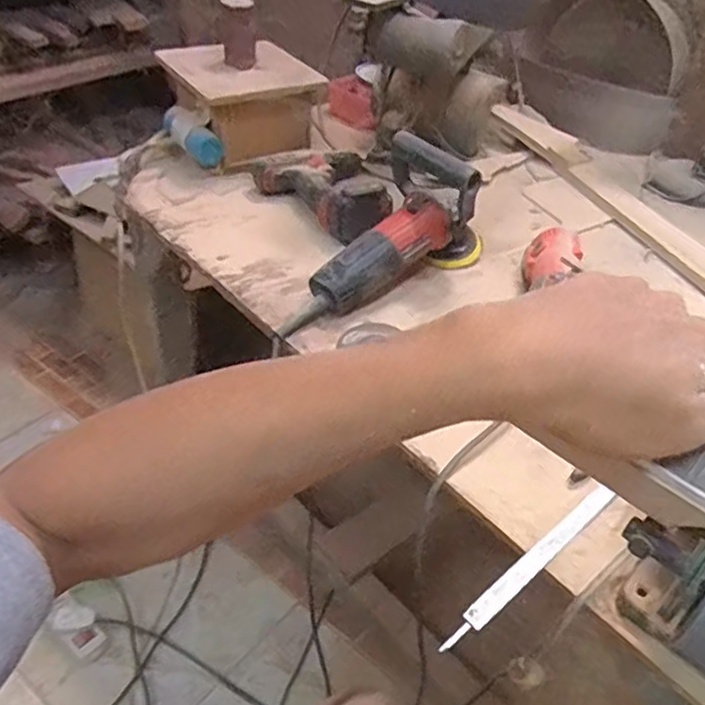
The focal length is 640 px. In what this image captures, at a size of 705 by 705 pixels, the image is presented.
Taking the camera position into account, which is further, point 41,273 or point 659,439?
point 41,273

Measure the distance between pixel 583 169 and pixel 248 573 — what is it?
3.236 ft

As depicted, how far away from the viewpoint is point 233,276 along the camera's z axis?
82.7 cm

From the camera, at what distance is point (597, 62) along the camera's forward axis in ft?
4.361

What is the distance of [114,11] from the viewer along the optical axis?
6.210 ft

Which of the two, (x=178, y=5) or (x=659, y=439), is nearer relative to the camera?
(x=659, y=439)

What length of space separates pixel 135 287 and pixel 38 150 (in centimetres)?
110.4

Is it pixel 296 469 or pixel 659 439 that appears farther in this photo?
pixel 296 469

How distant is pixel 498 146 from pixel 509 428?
68.8 cm

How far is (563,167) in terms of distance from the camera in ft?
3.578

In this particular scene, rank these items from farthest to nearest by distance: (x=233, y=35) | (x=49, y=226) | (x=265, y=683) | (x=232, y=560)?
(x=49, y=226) → (x=232, y=560) → (x=265, y=683) → (x=233, y=35)

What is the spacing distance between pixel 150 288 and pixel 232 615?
2.059 feet

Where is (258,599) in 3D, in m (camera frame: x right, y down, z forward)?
(-0.179, 0.484, 1.253)

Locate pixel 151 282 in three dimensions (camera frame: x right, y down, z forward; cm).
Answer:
(-33.6, -11.5, 113.5)

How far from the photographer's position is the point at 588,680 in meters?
1.103

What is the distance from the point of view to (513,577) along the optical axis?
519mm

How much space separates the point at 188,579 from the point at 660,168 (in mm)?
1191

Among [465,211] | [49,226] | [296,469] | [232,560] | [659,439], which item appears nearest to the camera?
[659,439]

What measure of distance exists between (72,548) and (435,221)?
2.008 ft

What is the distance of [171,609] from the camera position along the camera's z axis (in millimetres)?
1218

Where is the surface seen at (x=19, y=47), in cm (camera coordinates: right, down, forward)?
(-81.2, -74.8, 171.0)

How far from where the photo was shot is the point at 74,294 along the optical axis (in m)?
1.885

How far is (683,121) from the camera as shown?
1.089m
